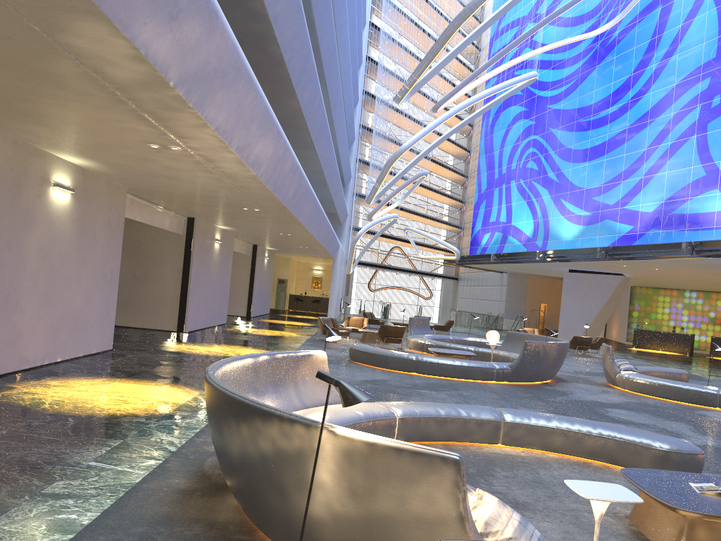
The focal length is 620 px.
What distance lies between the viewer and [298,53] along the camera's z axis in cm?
1254

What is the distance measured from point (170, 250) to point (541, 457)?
46.2 ft

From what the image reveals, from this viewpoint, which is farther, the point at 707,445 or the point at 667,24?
the point at 667,24

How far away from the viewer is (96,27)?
14.9 ft

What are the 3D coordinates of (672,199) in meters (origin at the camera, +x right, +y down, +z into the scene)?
(13.23, -3.94, 26.50)

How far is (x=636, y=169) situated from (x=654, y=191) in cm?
173

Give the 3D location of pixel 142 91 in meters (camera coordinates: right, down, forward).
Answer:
(-2.12, -1.94, 6.06)

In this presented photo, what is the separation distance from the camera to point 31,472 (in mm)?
5118

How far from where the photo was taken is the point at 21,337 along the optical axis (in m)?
9.58

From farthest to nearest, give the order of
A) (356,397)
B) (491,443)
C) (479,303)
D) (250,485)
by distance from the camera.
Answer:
(479,303) > (491,443) > (250,485) > (356,397)

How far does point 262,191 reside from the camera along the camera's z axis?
12.0 metres

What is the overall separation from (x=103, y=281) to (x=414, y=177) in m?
22.4

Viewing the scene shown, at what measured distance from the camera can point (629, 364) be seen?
586 inches

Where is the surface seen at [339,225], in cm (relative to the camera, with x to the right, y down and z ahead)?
(-139, -443, 4187)

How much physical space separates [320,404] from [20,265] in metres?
5.46

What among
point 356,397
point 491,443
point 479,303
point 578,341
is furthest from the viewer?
point 479,303

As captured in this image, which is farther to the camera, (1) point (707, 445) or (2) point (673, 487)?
(1) point (707, 445)

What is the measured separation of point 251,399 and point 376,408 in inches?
134

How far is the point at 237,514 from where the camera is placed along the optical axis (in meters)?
4.59

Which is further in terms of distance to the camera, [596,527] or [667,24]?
[667,24]

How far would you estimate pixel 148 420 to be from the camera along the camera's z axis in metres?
7.28

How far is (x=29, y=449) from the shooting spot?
5735mm

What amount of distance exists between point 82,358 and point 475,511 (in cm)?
1019
